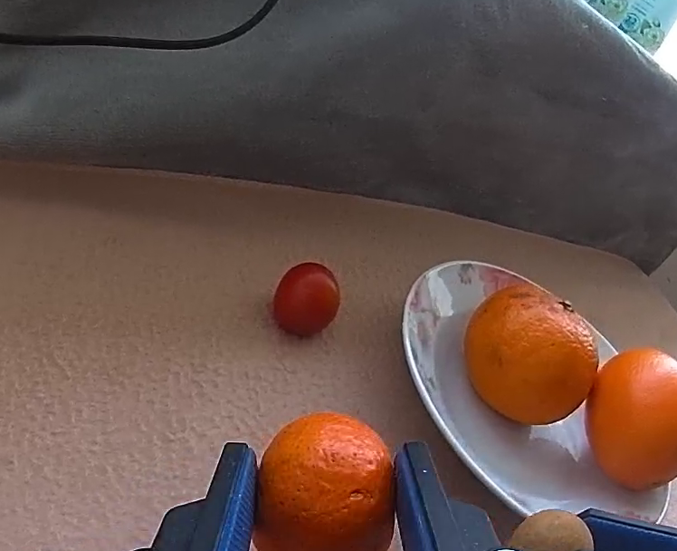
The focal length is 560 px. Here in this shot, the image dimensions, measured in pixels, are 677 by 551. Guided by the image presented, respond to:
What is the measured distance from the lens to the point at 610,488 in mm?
245

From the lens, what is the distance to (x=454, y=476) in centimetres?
23.0

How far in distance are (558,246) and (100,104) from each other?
369mm

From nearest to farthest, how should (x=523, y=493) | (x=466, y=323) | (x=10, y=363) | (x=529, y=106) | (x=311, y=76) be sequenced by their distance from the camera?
(x=10, y=363) → (x=523, y=493) → (x=311, y=76) → (x=466, y=323) → (x=529, y=106)

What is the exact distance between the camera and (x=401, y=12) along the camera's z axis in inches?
9.84

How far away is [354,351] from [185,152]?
12.7 centimetres

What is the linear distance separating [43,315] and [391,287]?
18.5 centimetres

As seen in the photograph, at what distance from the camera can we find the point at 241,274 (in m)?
0.266

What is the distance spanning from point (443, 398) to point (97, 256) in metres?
0.169

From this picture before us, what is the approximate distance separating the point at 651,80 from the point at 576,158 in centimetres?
8.6

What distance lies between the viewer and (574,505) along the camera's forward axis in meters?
0.233

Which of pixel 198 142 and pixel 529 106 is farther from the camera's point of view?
pixel 529 106

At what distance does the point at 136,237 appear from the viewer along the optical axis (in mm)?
251

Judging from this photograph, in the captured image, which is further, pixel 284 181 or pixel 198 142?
pixel 284 181

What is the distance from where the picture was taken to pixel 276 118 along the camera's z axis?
26.2 centimetres

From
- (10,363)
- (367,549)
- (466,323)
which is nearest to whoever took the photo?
(367,549)

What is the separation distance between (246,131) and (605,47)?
239mm

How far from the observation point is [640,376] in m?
0.238

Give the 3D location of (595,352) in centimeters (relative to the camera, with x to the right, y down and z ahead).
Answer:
(12.6, 3.6, 25.0)

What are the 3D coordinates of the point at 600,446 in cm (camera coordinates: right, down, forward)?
(12.8, 8.1, 24.1)

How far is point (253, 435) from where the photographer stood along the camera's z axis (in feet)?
0.669

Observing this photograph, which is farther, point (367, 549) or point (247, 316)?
point (247, 316)

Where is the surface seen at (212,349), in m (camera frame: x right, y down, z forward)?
(-0.053, 0.030, 0.227)
